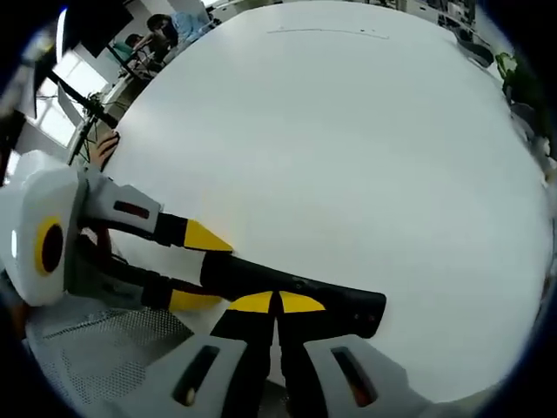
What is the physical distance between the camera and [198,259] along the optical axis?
16.7cm

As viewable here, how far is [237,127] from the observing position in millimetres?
209

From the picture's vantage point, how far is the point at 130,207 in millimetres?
89

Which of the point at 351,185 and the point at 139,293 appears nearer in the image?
the point at 139,293

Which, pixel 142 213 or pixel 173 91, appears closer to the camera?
pixel 142 213

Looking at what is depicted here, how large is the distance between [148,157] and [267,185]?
241 millimetres

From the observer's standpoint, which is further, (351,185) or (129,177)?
(129,177)

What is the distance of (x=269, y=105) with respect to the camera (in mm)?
206

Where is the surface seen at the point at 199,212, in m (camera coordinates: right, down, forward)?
(-0.083, 0.003, 0.185)

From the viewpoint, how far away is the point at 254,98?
0.719 ft

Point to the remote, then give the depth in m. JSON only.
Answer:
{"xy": [244, 273], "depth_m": 0.141}

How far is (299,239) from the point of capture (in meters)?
0.150

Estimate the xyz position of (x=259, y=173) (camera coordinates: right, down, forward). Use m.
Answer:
(-0.017, -0.035, 0.179)

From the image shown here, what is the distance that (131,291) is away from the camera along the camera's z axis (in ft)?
0.281

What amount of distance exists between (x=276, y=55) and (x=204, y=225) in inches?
12.49

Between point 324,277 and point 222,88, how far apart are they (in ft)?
1.025

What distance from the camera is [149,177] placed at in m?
0.235

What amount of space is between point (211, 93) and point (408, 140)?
0.995 ft
